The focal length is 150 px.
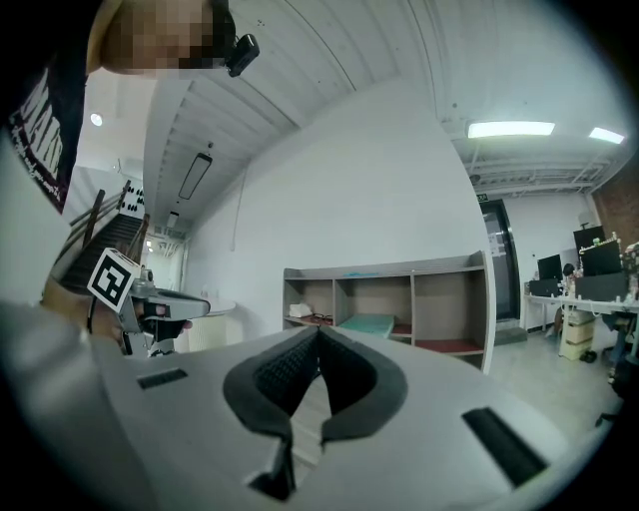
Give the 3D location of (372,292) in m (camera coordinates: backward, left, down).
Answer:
(-0.650, -0.245, 0.178)

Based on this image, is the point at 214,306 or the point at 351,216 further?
the point at 214,306

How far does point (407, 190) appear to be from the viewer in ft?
2.049

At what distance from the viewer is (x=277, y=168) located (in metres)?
1.282

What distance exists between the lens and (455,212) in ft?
1.620

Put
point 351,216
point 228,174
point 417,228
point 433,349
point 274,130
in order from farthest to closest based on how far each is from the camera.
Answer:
point 228,174, point 274,130, point 351,216, point 417,228, point 433,349

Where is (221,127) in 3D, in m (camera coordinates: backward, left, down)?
(-1.202, 1.079, -1.401)

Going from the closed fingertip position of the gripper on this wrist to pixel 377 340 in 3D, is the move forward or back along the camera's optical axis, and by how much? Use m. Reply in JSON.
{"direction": "back", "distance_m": 0.022}

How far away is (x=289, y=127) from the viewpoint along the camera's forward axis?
1.330 m

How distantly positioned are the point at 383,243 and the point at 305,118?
4.346 ft

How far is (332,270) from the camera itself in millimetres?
781

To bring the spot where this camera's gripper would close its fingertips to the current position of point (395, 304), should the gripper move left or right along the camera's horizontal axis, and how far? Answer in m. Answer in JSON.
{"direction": "right", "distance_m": 0.335}

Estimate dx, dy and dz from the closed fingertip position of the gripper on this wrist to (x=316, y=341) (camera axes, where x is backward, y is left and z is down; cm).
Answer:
(0.6, -0.5, 1.1)

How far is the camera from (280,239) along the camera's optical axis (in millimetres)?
1067

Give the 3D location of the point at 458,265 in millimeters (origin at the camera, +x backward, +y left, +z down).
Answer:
(-464, -547, 49)

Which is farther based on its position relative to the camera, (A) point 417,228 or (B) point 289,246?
(B) point 289,246

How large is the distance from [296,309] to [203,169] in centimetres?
186.7

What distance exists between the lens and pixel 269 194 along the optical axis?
1265 millimetres

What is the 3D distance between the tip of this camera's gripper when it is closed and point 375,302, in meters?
0.613

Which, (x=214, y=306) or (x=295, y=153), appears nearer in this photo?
(x=214, y=306)

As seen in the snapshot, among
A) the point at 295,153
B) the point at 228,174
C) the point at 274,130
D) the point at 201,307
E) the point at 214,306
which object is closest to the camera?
the point at 201,307

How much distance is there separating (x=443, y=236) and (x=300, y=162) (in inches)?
43.56

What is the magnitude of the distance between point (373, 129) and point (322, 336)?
1141 millimetres

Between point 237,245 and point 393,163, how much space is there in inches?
59.37

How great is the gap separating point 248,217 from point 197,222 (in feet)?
8.918

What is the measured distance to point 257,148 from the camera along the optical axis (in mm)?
1586

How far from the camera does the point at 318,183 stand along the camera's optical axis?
0.952m
